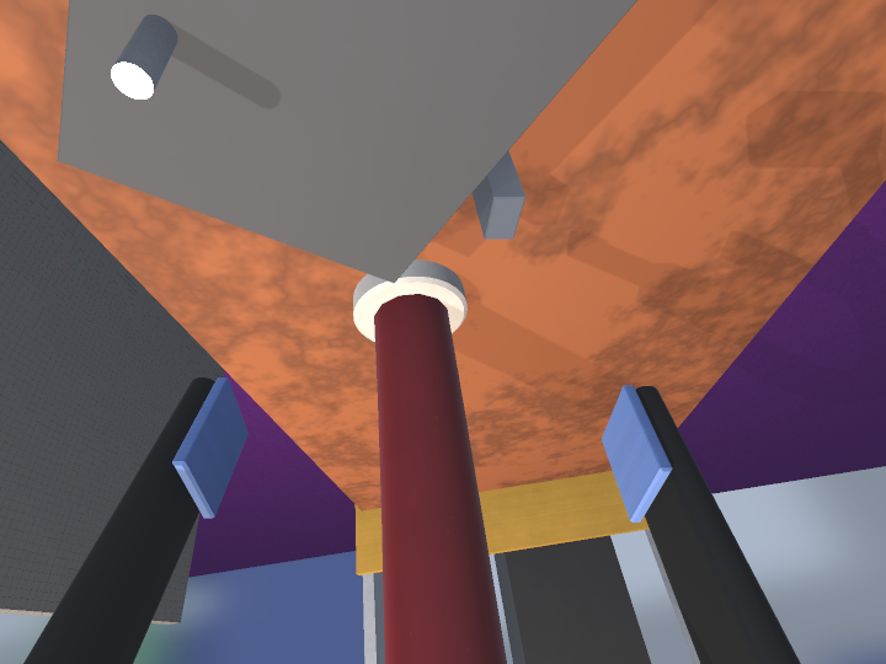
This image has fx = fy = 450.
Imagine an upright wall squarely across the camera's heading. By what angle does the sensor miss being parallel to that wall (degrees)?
35°
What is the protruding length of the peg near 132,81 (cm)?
3.2 centimeters
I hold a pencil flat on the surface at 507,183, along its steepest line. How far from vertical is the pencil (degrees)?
0°
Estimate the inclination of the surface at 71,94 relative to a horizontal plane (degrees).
0°
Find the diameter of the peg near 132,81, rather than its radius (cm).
1.0 centimeters
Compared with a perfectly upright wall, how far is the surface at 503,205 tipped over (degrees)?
90°
